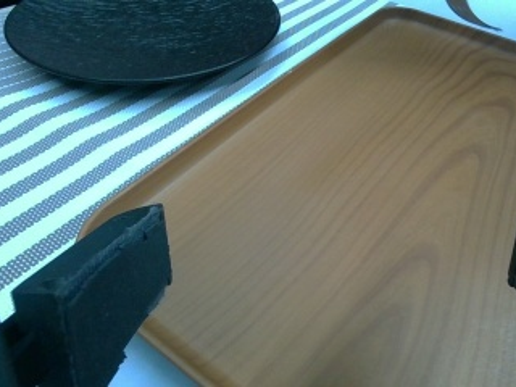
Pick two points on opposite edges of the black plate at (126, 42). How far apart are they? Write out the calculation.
True size ≈ 18.1 cm
Edges: (8, 41), (268, 41)
Apparent size = 268 − 8 = 260 px
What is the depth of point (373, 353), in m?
0.145
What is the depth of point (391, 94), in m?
0.273
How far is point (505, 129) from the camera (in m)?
0.255
